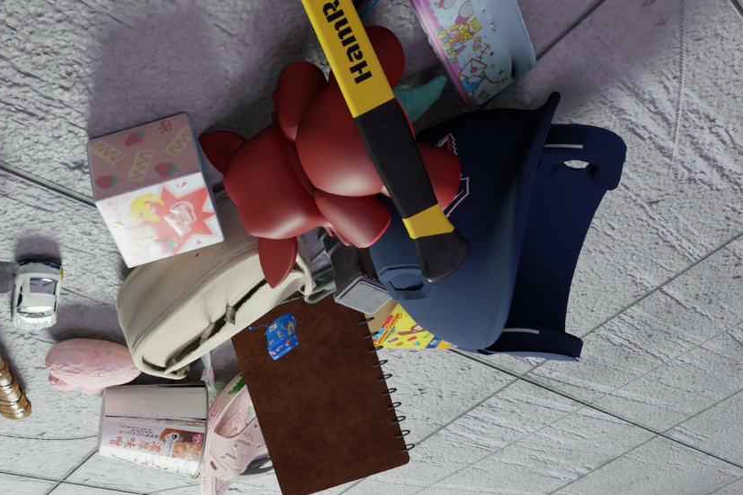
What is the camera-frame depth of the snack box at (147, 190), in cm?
72.6
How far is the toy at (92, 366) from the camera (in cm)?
94.7
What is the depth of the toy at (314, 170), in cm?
68.0
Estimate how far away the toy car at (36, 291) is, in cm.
84.1
